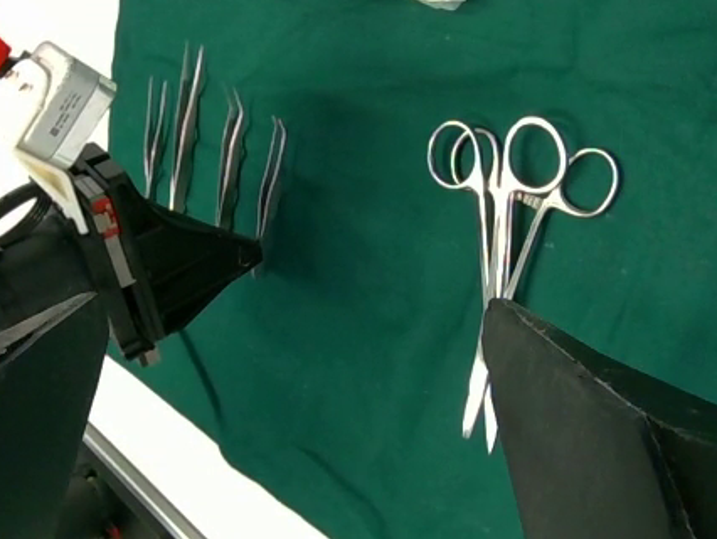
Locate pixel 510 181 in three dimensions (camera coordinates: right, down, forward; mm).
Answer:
(65, -38, 289)

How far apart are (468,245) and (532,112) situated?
0.068 metres

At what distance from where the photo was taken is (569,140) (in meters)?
0.276

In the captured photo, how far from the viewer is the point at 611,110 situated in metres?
0.264

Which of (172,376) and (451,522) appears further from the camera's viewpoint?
(172,376)

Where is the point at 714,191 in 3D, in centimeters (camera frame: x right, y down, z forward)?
(12.9, -2.9, 24.7)

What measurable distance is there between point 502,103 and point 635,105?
0.182 ft

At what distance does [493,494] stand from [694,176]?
0.175m

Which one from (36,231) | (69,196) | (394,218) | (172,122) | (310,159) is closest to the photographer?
(69,196)

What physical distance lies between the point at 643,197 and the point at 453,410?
13.9 cm

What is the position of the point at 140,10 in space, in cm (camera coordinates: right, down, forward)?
(-15.1, -17.9, 44.0)

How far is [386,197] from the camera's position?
340mm

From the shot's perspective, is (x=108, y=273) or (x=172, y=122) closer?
(x=108, y=273)

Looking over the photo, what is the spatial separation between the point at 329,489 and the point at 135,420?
0.216 m

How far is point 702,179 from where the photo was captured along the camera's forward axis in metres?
0.249

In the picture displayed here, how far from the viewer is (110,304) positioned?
305 mm

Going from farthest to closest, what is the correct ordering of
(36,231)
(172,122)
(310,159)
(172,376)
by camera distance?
1. (172,376)
2. (172,122)
3. (310,159)
4. (36,231)

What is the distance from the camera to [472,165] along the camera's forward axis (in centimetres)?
30.7

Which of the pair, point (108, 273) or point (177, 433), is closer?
point (108, 273)

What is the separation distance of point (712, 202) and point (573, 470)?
18.5 centimetres

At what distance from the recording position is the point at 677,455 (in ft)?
0.239

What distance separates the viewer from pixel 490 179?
0.300 metres

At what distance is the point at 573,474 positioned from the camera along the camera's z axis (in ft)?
0.333
